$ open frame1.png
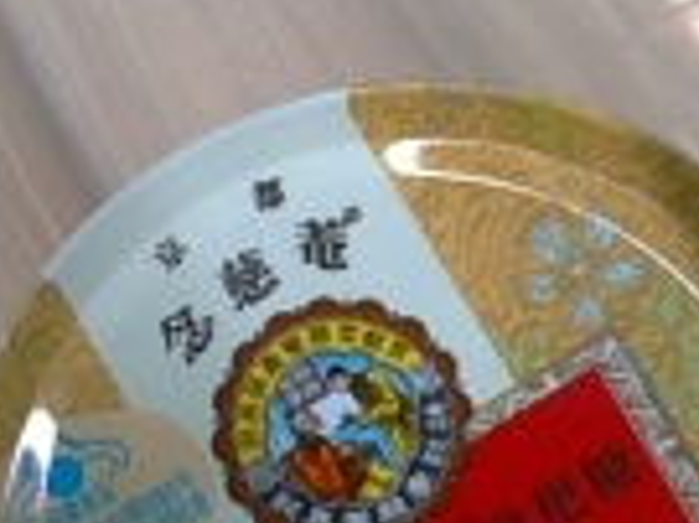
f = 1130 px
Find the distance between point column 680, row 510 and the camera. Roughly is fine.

0.07 m

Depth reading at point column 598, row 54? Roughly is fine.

0.19 m

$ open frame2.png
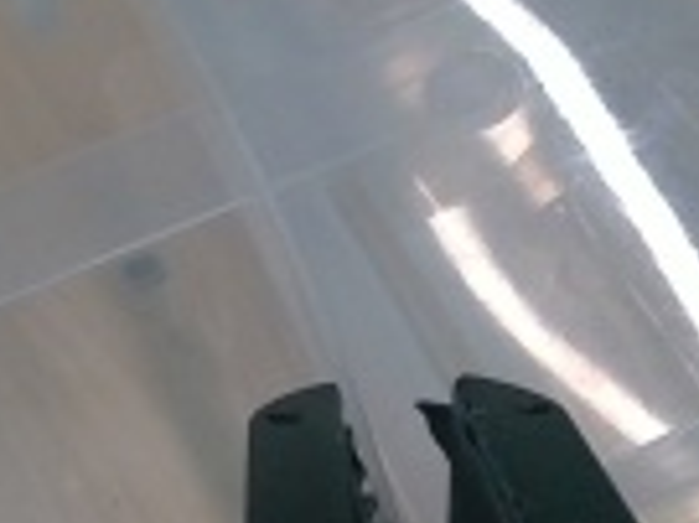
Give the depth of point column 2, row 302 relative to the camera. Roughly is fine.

0.33 m

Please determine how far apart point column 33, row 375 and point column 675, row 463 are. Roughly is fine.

0.18 m

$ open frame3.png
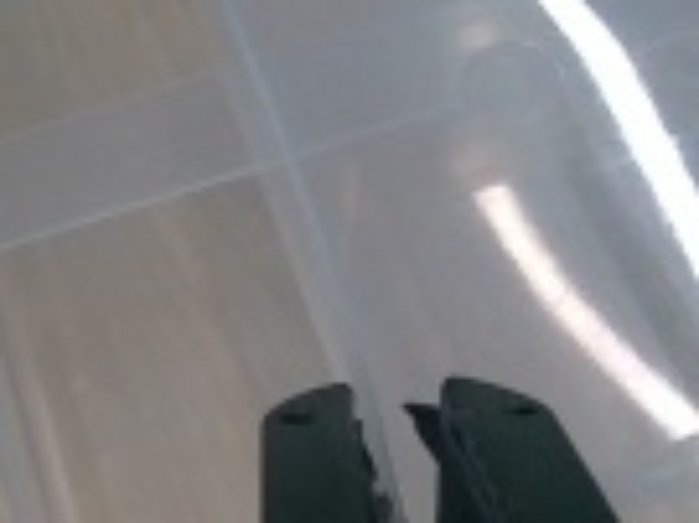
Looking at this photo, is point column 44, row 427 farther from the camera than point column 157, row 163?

no

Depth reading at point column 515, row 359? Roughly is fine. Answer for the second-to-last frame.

0.31 m

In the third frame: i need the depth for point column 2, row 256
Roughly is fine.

0.35 m

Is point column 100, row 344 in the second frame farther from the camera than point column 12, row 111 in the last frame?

no

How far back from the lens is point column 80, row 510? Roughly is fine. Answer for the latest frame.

0.30 m

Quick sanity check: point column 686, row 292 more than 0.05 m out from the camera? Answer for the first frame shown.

yes

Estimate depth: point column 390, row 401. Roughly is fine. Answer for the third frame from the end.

0.07 m

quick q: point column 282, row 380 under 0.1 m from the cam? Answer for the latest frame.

no

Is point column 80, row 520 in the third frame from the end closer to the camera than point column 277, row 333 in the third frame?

yes

